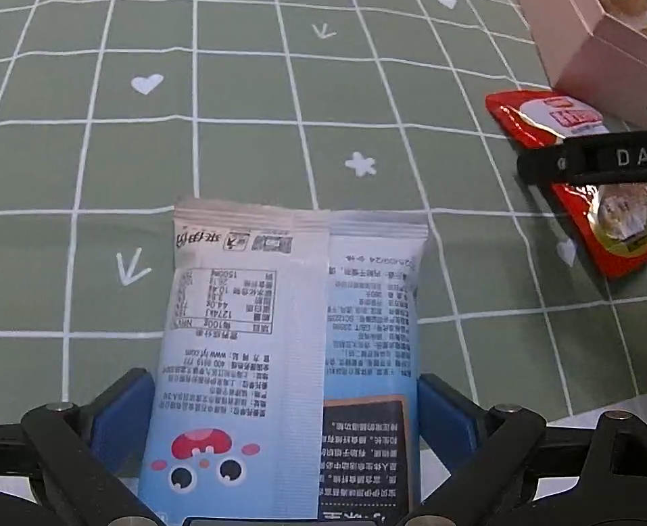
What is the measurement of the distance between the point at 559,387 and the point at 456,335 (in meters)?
0.054

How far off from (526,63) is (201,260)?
0.880 ft

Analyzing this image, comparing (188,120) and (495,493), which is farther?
(188,120)

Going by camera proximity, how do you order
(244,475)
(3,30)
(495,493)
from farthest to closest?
(3,30)
(244,475)
(495,493)

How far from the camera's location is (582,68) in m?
0.277

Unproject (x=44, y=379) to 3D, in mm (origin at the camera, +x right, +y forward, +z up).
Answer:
(-92, 147, -39)

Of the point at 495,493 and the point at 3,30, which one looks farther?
the point at 3,30

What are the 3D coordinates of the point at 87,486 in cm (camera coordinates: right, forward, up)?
(-3.6, 6.6, -3.5)

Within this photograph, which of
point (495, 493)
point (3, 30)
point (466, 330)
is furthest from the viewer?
point (3, 30)

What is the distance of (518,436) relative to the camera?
8.9 centimetres

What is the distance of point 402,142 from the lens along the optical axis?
23.6 centimetres

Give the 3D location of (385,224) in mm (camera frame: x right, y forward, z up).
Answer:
(20, 164, 12)

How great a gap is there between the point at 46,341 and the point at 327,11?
236mm

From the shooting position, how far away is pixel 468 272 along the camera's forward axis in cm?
20.9

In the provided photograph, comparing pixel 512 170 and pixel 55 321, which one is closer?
pixel 55 321

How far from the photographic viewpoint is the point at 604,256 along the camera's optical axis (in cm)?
22.5

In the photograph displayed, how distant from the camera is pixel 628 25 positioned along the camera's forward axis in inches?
9.59

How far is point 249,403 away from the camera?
130 mm

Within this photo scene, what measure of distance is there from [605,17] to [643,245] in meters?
0.137

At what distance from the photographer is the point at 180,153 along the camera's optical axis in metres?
0.203

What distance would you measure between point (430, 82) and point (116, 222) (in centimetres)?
18.1

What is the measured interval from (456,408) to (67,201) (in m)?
0.158

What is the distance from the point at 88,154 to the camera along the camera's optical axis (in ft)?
0.627
